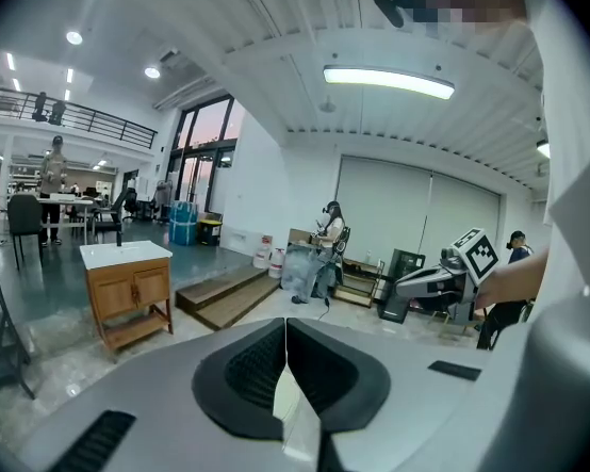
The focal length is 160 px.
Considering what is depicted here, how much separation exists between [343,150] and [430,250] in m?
2.46

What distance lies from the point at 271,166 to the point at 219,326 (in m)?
2.96

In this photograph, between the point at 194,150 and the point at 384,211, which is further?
the point at 194,150

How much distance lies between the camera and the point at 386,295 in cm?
221.1

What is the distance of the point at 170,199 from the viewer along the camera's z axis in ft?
14.54

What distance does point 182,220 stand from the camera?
273.2 centimetres

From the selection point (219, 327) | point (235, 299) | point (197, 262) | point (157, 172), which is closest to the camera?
point (219, 327)

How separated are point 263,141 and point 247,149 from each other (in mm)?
420

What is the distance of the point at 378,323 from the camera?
6.477 ft

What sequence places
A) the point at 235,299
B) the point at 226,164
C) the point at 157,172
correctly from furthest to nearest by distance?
the point at 157,172 > the point at 226,164 > the point at 235,299

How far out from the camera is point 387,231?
2717 millimetres

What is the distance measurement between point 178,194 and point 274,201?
3688 millimetres

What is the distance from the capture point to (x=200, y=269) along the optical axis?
1976 mm

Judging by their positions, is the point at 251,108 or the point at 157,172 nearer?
the point at 251,108

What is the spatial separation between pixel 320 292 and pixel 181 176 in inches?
212.15

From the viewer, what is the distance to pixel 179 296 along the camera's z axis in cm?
140.3

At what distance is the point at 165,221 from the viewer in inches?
171.09

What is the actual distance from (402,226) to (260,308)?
2728mm

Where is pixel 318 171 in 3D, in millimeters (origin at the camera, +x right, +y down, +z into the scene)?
(456, -1223, 2897)

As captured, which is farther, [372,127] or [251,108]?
[372,127]

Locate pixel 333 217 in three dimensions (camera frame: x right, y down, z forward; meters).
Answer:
(0.570, -0.266, 2.318)

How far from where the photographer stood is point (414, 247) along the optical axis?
8.428 feet

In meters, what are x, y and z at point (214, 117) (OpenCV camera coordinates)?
(-2.497, -3.801, 4.094)
